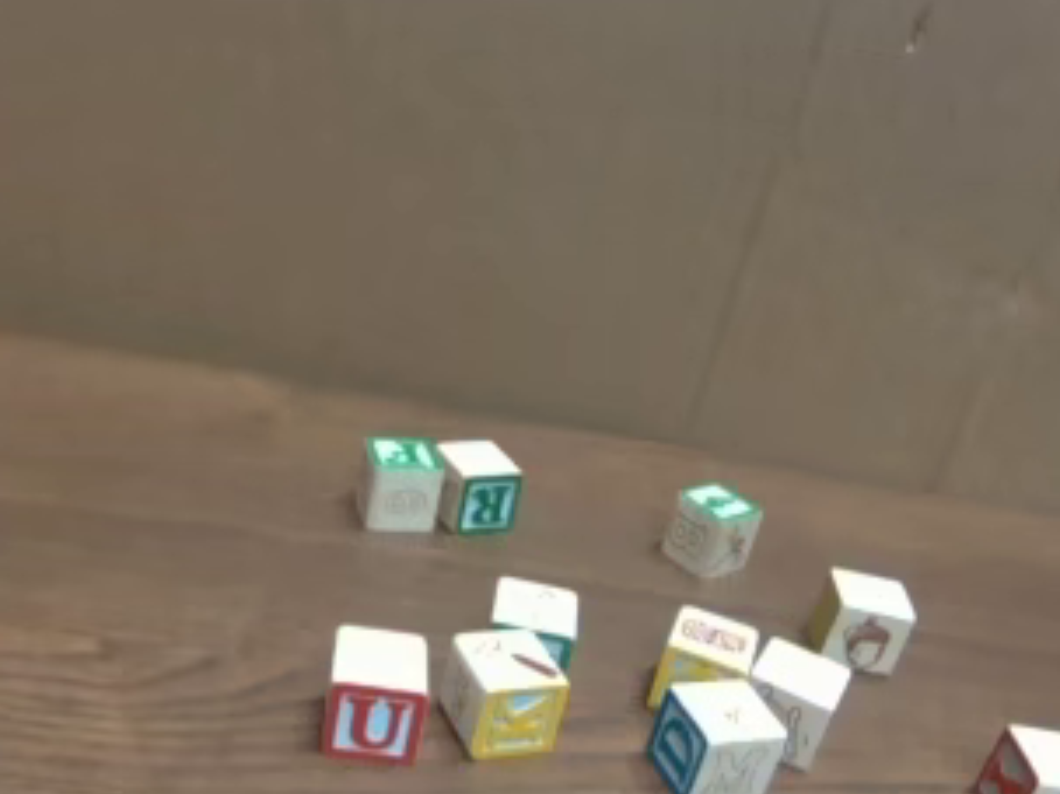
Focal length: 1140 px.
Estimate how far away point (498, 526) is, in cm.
50.3
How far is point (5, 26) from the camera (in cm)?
54.0
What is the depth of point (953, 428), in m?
0.63
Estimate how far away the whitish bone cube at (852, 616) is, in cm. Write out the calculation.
Physical size ~ 3.6 cm
Edges: (821, 604), (908, 639)
Size in the image = sqrt((908 - 821)**2 + (639 - 604)**2) = 94 px
Depth = focal length * physical size / size in the image = 1140 * 3.6 / 94 = 43.7 cm
